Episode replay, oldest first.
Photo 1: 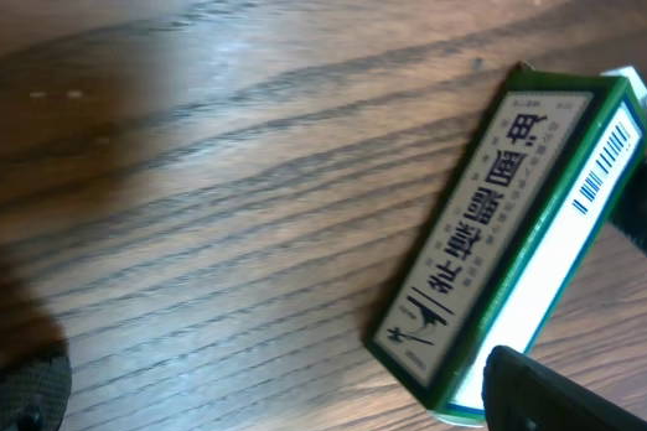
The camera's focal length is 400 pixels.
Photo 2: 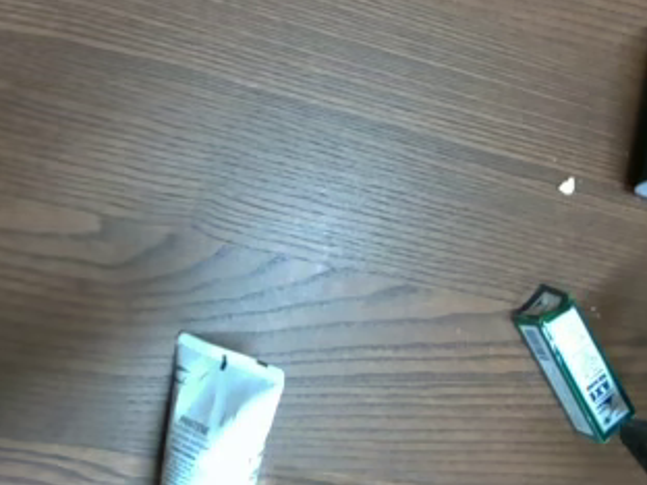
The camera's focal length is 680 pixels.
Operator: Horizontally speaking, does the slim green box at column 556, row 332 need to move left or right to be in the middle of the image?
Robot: left
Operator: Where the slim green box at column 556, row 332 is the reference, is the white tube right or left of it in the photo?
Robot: left
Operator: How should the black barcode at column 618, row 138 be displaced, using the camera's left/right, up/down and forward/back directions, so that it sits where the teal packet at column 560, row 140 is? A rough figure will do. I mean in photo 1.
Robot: left: 14 millimeters, then down: 0 millimeters, then forward: 1 millimeter
